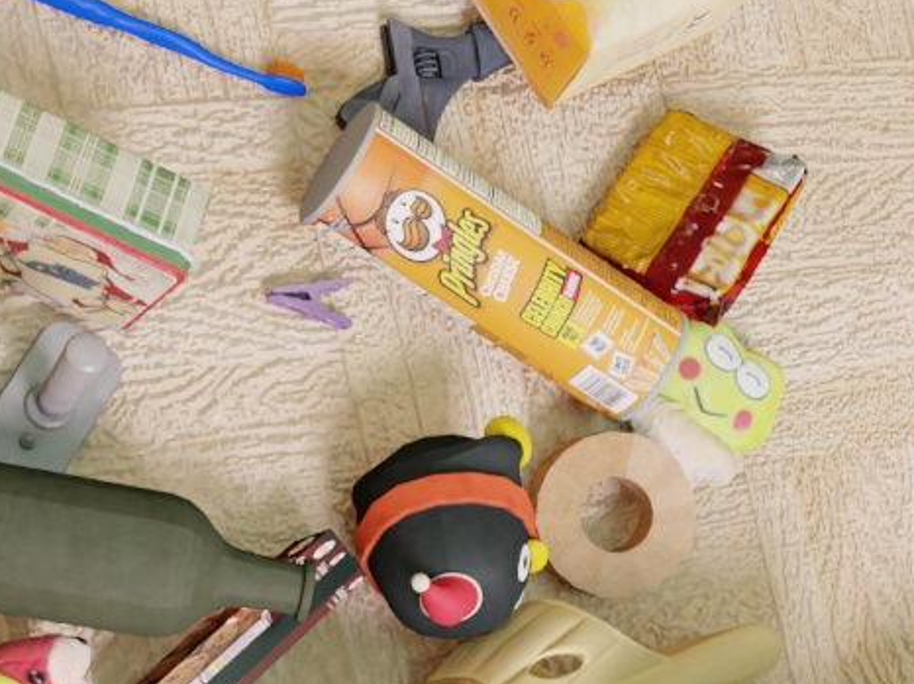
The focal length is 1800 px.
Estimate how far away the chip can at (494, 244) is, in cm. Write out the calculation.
Edge pixels: (327, 153), (668, 373)
Real size across the view ~ 22.6 cm
Size in pixels = sqrt((668 - 327)**2 + (373 - 153)**2) = 406 px
Distance from the camera = focal length * real size / size in pixels = 1800 * 22.6 / 406 = 100.2 cm
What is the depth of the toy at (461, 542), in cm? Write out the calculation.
Edge pixels: (448, 435), (448, 640)
Real size across the view ~ 10.7 cm
Size in pixels = 640 - 435 = 205 px
Distance from the camera = focal length * real size / size in pixels = 1800 * 10.7 / 205 = 94.0 cm
